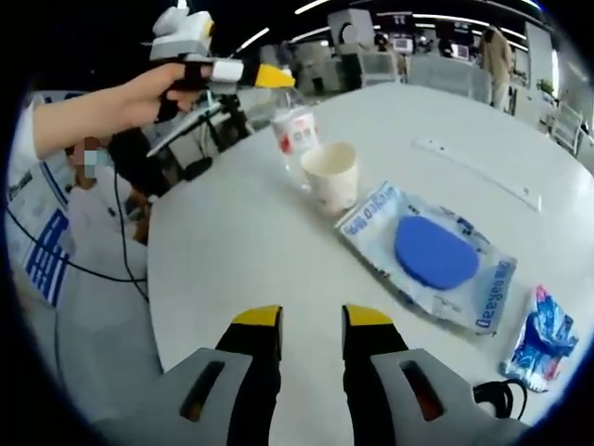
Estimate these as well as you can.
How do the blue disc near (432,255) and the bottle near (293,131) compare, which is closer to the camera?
The blue disc.
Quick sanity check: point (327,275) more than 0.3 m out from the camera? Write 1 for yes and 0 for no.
0
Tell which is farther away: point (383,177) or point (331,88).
Point (331,88).
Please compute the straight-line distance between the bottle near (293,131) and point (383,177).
Approximately 0.153 m.
